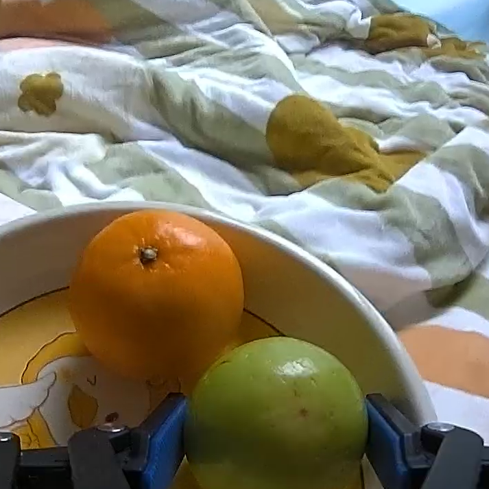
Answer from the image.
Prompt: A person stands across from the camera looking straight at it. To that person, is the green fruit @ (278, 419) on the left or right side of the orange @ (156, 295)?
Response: left

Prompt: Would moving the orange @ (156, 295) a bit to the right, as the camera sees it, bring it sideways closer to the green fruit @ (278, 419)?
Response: yes

